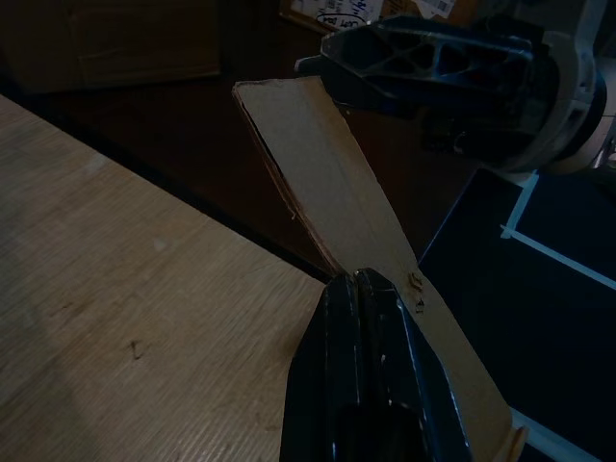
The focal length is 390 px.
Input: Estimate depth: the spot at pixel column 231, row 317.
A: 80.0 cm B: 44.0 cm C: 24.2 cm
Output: C
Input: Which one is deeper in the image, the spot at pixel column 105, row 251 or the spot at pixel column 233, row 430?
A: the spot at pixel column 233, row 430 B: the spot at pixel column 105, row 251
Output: B
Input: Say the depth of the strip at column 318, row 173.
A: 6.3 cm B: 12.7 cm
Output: B
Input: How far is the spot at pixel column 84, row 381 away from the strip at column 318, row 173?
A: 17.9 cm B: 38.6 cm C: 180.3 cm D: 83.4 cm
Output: A
